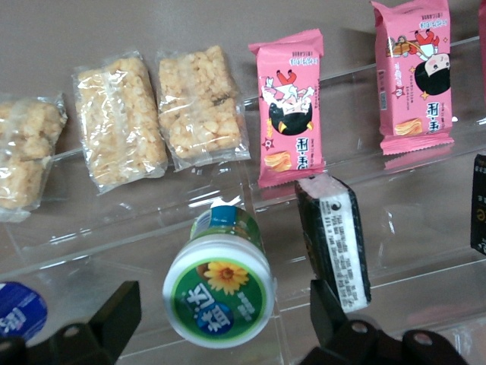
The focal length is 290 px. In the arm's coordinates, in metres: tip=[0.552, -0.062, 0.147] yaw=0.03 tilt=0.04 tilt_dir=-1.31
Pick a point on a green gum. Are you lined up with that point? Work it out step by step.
Green gum: pixel (219, 288)
Where the gripper would land: (228, 283)
Offset right in the picture ≈ -0.003 m
Offset up in the picture ≈ 0.007 m
Picture right, in the arm's axes = (cos(yaw), sin(yaw)) = (cos(0.03), sin(0.03)) = (1.000, 0.030)
Picture up, in the arm's axes = (-sin(yaw), cos(yaw)) = (-0.030, 1.000)
Move = offset right · picture right + offset up · picture up = -0.003 · (1.000, 0.030) + 0.007 · (-0.030, 1.000) = (-0.003, 0.007) m
New position = tip + move = (0.552, -0.062) + (-0.003, 0.007) = (0.549, -0.055) m
Distance to move = √((-0.003)² + 0.007²) = 0.008 m
Lined up (within 0.02 m)? 0.008 < 0.02, so yes
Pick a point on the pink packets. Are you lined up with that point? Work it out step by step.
Pink packets: pixel (291, 103)
Where the gripper would land: (228, 283)
Offset right in the picture ≈ 0.047 m
Offset up in the picture ≈ 0.101 m
Picture right, in the arm's axes = (cos(yaw), sin(yaw)) = (cos(0.03), sin(0.03)) = (1.000, 0.030)
Picture up, in the arm's axes = (-sin(yaw), cos(yaw)) = (-0.030, 1.000)
Move = offset right · picture right + offset up · picture up = 0.047 · (1.000, 0.030) + 0.101 · (-0.030, 1.000) = (0.044, 0.102) m
New position = tip + move = (0.552, -0.062) + (0.044, 0.102) = (0.596, 0.040) m
Distance to move = √(0.044² + 0.102²) = 0.111 m
Lined up (within 0.02 m)? 0.111 ≥ 0.02, so no
